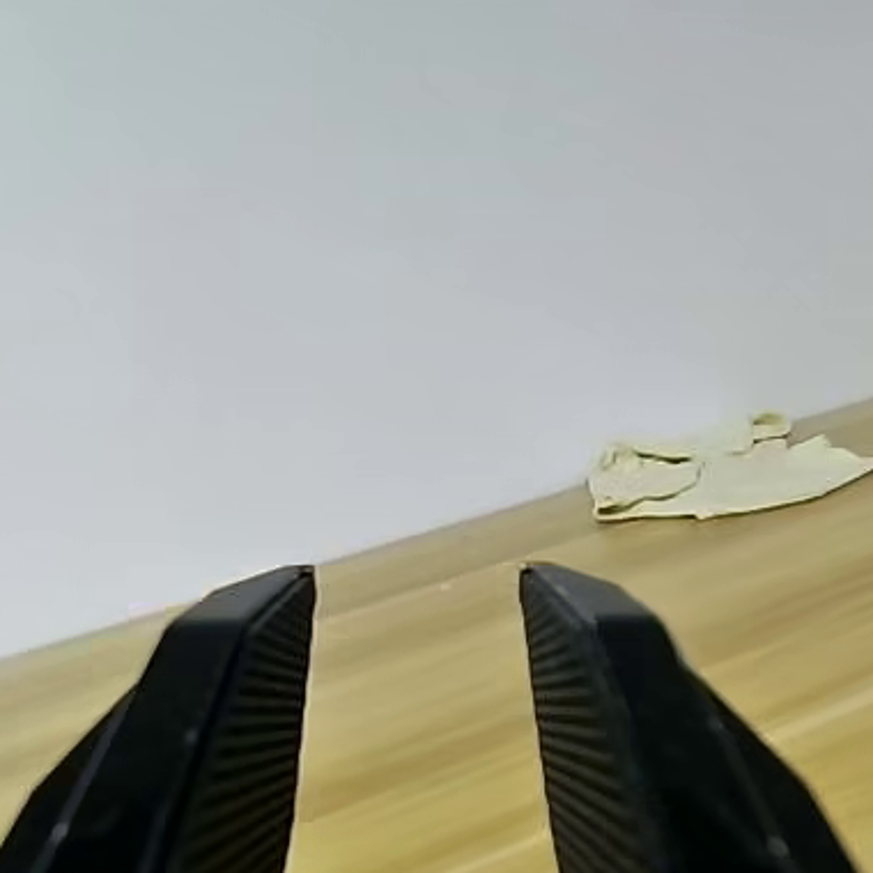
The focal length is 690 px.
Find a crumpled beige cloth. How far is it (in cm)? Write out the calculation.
Pixel: (729, 472)
Opposite edges: (591, 498), (839, 447)
Apparent size = sqrt((839 - 591)^2 + (498 - 447)^2) = 253 px
True size: about 21.6 cm
Distance = focal length * true size / apparent size = 690 * 21.6 / 253 = 58.9 cm
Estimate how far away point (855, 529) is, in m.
0.466
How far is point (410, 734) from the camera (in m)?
0.339
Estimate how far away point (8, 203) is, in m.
0.512
